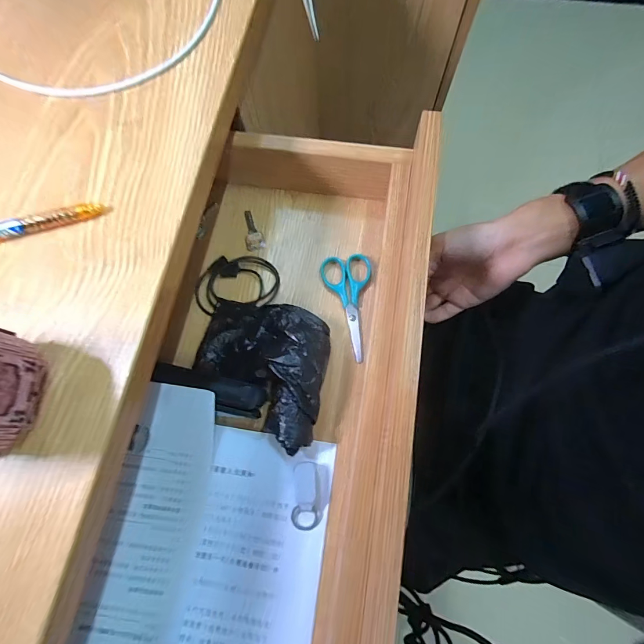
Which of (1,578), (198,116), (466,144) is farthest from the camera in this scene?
(466,144)

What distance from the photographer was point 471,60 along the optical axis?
151.2 cm

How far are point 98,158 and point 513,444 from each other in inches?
15.85

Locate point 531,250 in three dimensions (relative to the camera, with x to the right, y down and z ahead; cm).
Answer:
(18.5, -6.3, 30.3)

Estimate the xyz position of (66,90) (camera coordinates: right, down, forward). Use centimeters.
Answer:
(-21.5, -19.5, 28.8)

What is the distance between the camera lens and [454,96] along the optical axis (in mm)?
1664

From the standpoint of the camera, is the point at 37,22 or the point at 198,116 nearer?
the point at 198,116

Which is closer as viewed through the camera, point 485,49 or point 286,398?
point 286,398

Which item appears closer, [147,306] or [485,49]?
[147,306]

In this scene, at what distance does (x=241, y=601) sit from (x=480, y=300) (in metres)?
0.343

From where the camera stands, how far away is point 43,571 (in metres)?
0.186

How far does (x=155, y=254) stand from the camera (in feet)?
0.794

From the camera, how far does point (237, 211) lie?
0.393 m

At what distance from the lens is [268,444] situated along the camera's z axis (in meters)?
0.310

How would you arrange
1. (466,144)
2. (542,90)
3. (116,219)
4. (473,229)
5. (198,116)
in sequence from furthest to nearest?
(466,144)
(542,90)
(473,229)
(198,116)
(116,219)

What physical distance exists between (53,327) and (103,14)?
30.7 cm

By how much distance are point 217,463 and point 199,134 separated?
0.280 meters

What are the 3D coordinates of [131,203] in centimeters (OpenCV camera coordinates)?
(-14.3, -8.9, 25.7)

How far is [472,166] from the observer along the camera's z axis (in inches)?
78.49

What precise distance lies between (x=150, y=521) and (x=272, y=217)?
32.1 centimetres

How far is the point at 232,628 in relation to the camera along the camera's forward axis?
27.0 cm

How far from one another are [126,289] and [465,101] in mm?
2009

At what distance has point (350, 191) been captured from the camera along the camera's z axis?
0.382 metres
